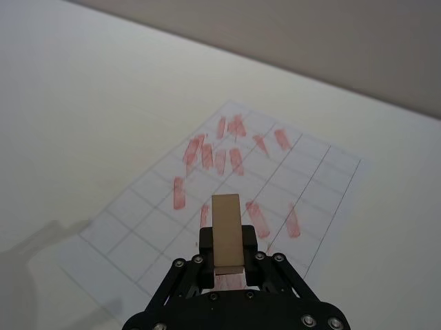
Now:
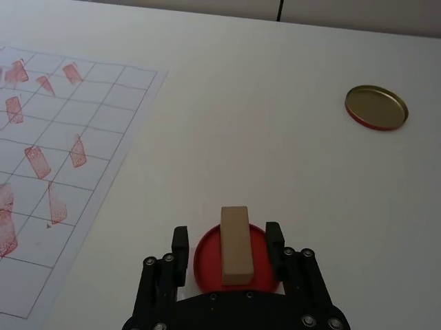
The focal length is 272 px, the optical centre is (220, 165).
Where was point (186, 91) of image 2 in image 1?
[391, 188]
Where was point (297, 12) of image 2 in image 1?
out of view
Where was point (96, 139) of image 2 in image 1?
[308, 214]
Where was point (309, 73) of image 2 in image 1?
out of view
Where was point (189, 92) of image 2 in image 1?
[394, 189]
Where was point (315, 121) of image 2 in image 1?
out of view
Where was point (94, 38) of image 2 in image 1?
[300, 109]
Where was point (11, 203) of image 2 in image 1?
hidden
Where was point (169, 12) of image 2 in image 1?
[366, 99]
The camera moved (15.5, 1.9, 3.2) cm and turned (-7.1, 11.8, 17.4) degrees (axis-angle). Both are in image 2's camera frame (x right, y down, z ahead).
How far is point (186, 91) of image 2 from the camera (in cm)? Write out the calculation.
Match in image 1: (391, 188)
Lens distortion: small
Without the rotation = (391, 188) rotated by (7.1, -11.8, -17.4) degrees = (317, 115)
Disparity in x = 317 − 186 = 131 px
Pixels from centre = 317 − 220 = 97 px
Depth = (focal length × move right − pixels from centre × move ahead) ÷ disparity = (272 × 15.5 − 97 × 3.2) ÷ 131 = (4216 − 310.4) ÷ 131 = 3905.6 ÷ 131 = 29.8 cm
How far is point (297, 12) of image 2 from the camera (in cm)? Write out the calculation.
Match in image 1: out of view, so can't triangulate
Estimated depth ≈ 36.9 cm
